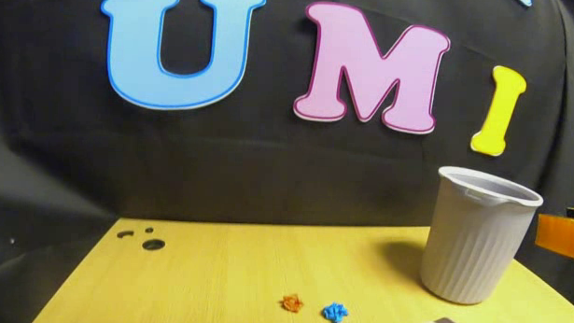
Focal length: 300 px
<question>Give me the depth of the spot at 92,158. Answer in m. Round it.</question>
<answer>~0.59 m</answer>
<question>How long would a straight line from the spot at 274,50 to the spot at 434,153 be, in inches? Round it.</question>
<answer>~18 in</answer>
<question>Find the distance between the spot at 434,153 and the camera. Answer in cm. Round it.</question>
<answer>~68 cm</answer>
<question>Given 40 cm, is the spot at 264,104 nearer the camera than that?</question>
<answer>no</answer>
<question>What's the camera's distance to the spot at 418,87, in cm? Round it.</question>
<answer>~61 cm</answer>
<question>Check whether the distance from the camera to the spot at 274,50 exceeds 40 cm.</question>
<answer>yes</answer>
